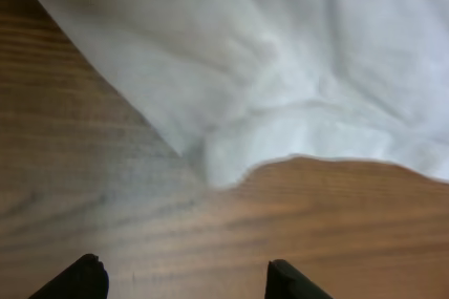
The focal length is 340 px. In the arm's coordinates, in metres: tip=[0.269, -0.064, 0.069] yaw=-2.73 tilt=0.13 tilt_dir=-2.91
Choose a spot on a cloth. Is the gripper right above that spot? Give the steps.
Cloth: pixel (337, 61)
Where the gripper would land: (163, 147)
Offset right in the image ≈ 0.081 m
Offset up in the image ≈ 0.040 m
Image right, in the arm's axes = (cos(yaw), sin(yaw)) = (cos(-2.73), sin(-2.73)) = (-0.916, -0.400)
Image up, in the arm's axes = (-sin(yaw), cos(yaw)) = (0.400, -0.916)
Move = offset right × image right + offset up × image up = 0.081 × (-0.916, -0.400) + 0.040 × (0.400, -0.916) = (-0.058, -0.069) m
New position = tip + move = (0.269, -0.064) + (-0.058, -0.069) = (0.211, -0.133) m
Distance to move = √((-0.058)² + (-0.069)²) = 0.090 m
Lined up (within 0.02 m)? 0.090 ≥ 0.02, so no
